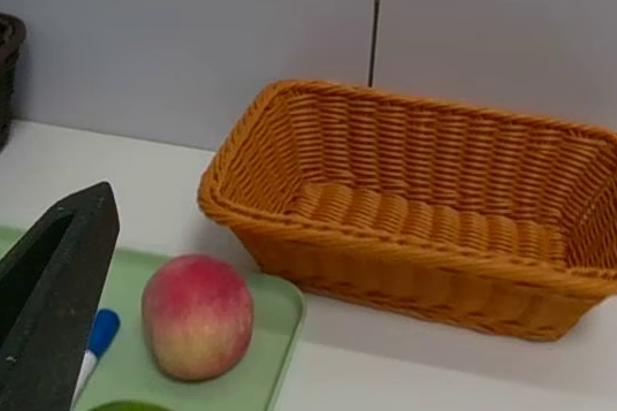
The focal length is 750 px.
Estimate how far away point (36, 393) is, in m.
0.094
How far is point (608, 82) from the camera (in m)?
0.571
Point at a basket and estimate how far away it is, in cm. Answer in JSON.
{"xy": [443, 212], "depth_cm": 62.4}
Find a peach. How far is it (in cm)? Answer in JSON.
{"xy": [197, 298], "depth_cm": 44.2}
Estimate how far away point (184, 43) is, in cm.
63.0
